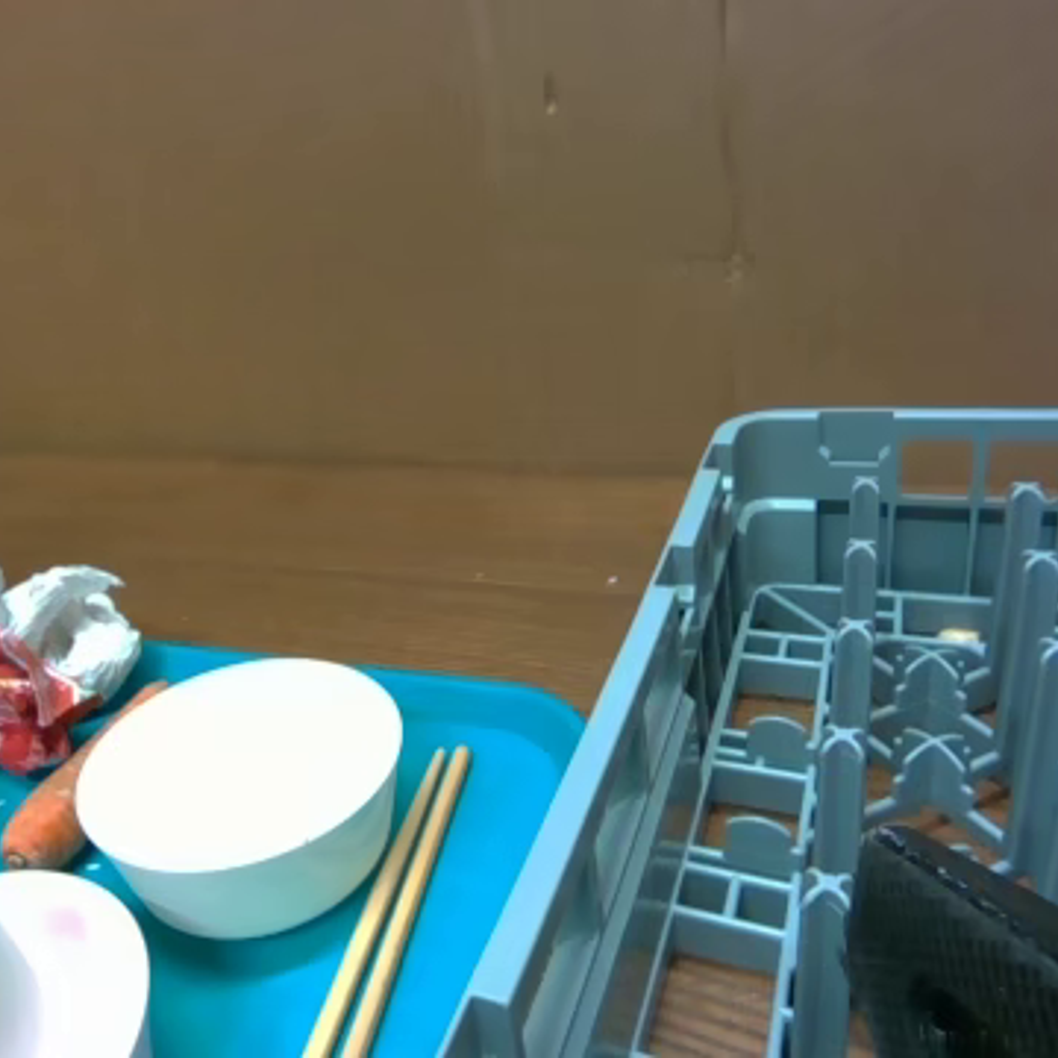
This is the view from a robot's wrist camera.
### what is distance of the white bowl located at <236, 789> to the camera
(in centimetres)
34.4

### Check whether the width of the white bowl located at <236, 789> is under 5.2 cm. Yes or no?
no

